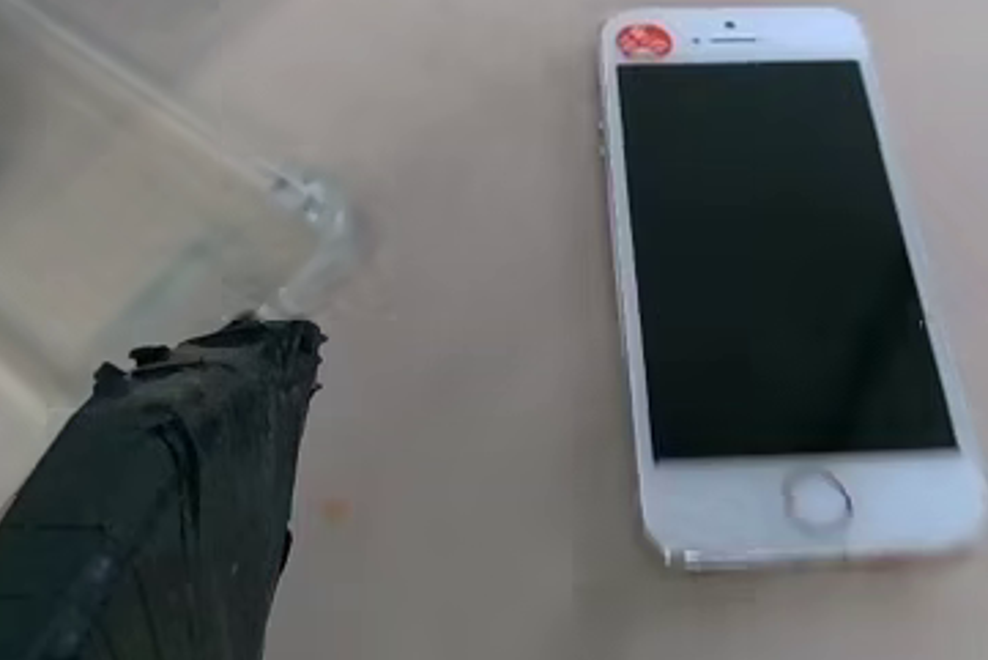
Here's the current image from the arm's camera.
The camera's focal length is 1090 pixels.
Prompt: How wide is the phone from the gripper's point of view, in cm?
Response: 5.5

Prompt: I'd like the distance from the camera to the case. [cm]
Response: 20.4

